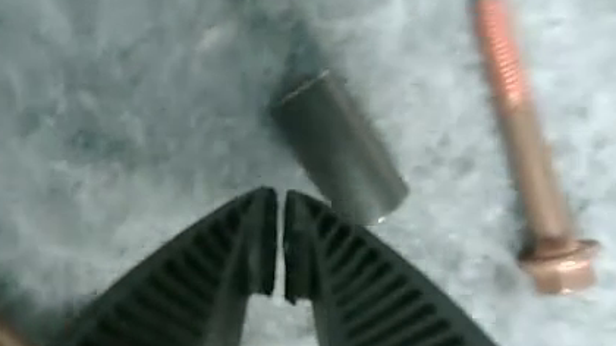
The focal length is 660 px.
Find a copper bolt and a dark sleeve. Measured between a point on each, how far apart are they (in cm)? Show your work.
Copper bolt: pixel (531, 150), depth ≈ 16.0 cm
Dark sleeve: pixel (341, 147), depth ≈ 14.4 cm
Gap across the image ≈ 4.7 cm
Depth gap = 16.0 − 14.4 = 1.6 cm
Distance = √(gap across the image² + depth gap²) = √(4.7² + 1.6²) = 5.0 cm
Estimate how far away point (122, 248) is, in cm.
13.9
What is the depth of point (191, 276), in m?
0.100
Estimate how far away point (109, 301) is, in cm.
9.2
